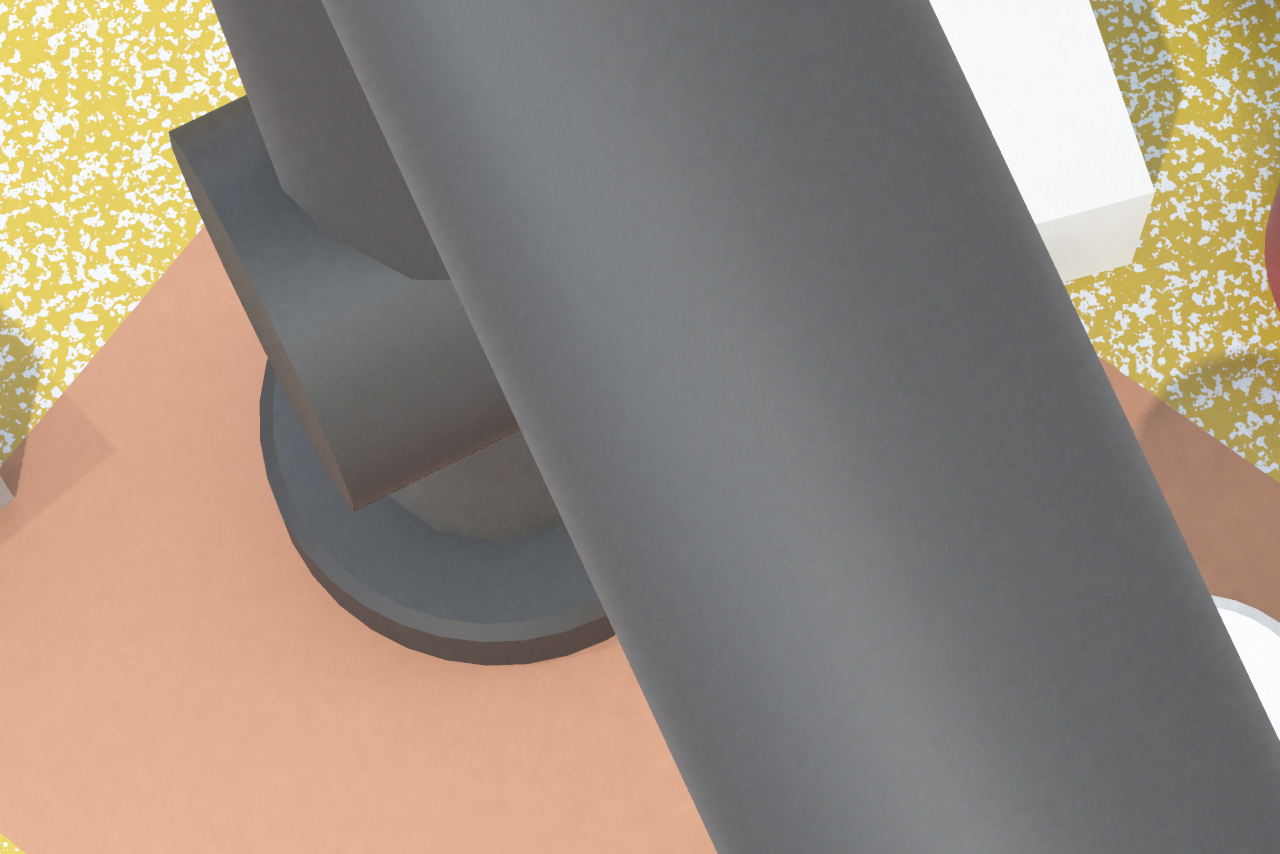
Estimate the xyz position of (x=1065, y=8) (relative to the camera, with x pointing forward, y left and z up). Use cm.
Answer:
(103.4, -11.6, 11.5)

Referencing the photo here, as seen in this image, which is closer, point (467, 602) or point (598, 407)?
point (598, 407)

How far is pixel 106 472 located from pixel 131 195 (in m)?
0.083

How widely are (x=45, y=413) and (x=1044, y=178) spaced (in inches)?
11.31

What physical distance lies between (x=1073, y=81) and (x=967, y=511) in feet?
1.852

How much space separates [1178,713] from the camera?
1.589 ft

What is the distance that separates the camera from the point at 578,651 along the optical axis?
1038 millimetres

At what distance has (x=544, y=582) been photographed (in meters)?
1.012

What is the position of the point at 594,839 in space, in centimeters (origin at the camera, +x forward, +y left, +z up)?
(102.6, 1.2, -11.2)

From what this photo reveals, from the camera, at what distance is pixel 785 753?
0.485 m

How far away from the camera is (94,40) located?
43.22 inches

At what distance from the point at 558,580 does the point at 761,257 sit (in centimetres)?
53.7

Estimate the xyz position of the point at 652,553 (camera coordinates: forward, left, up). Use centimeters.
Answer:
(49.1, -0.2, -1.6)

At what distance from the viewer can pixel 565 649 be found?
1030mm

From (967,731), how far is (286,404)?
0.570 m

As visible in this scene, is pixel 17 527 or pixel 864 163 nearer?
pixel 864 163

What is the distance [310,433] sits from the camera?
2.972 feet

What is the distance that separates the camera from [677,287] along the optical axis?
481mm

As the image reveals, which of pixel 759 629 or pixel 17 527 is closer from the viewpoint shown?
pixel 759 629

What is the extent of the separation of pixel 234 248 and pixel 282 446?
19.0 centimetres

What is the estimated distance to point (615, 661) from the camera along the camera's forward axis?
1041 mm
